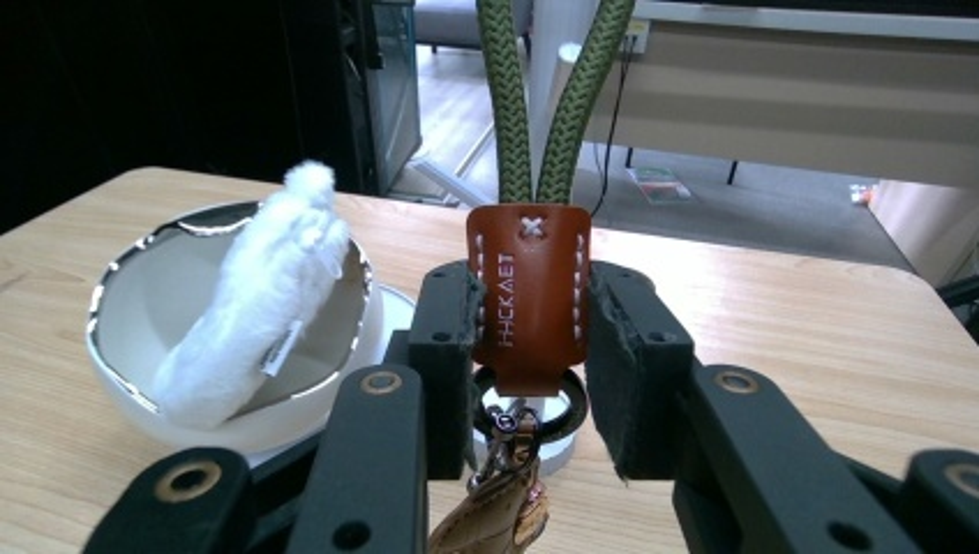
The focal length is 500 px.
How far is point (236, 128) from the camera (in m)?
1.343
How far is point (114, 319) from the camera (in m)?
0.247
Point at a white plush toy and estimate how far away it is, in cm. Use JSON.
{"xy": [282, 259], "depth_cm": 20.4}
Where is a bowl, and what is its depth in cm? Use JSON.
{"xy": [153, 289], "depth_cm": 27.4}
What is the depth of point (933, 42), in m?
1.179
